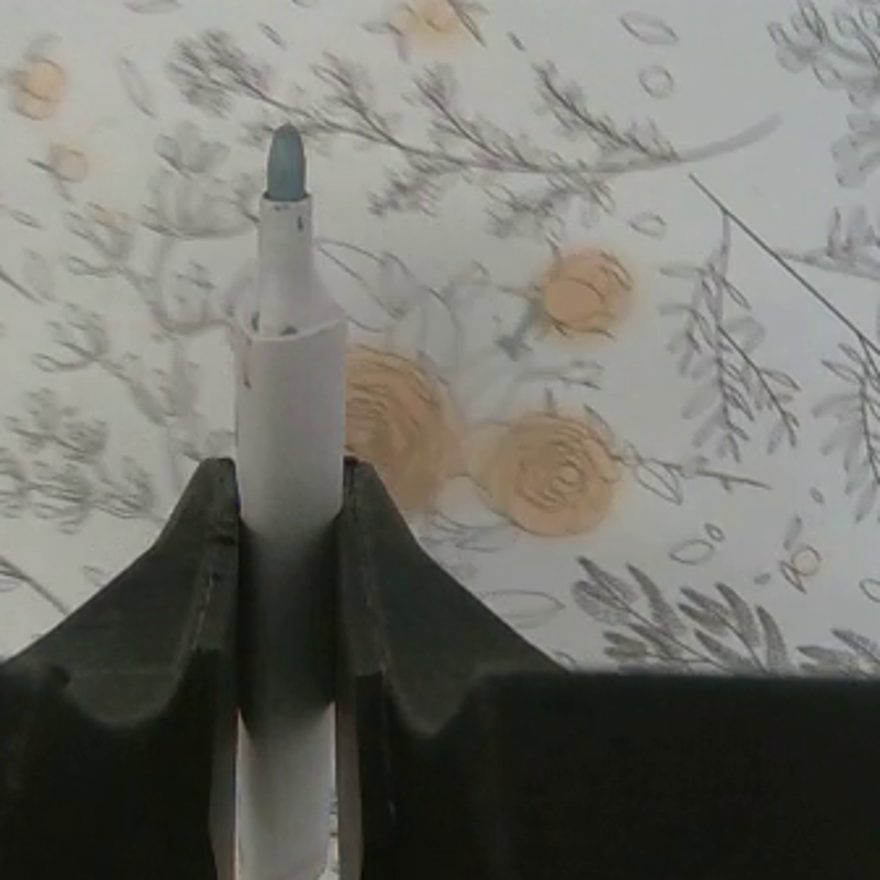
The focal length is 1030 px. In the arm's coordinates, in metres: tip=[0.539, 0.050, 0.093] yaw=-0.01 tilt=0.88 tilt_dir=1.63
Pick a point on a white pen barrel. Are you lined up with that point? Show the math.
White pen barrel: pixel (292, 407)
Going straight down, the gripper lands at: (295, 484)
Offset right in the picture ≈ 0.004 m
Offset up in the picture ≈ 0.013 m
Picture right, in the arm's axes = (cos(yaw), sin(yaw)) = (cos(-0.01), sin(-0.01)) = (1.000, -0.010)
Picture up, in the arm's axes = (-sin(yaw), cos(yaw)) = (0.010, 1.000)
Move = offset right × picture right + offset up × picture up = 0.004 × (1.000, -0.010) + 0.013 × (0.010, 1.000) = (0.004, 0.013) m
Target = tip + move = (0.539, 0.050) + (0.004, 0.013) = (0.543, 0.063) m
Distance to move = √(0.004² + 0.013²) = 0.014 m
Lined up (within 0.02 m)? 0.014 < 0.02, so yes
